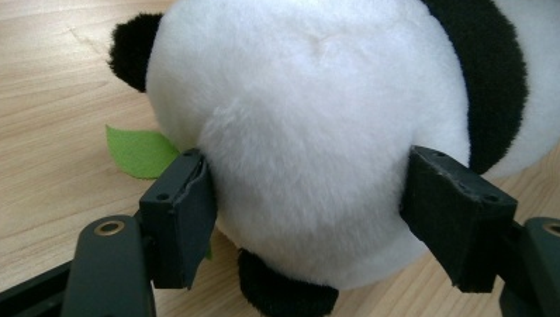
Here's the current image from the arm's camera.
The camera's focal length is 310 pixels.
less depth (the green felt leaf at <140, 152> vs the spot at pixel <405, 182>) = spot at pixel <405, 182>
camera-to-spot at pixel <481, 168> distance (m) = 0.135
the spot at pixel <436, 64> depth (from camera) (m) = 0.110
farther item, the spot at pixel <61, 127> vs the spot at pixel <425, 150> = spot at pixel <61, 127>
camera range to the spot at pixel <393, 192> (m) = 0.089
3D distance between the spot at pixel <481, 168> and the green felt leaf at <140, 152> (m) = 0.166
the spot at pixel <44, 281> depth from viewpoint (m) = 0.061
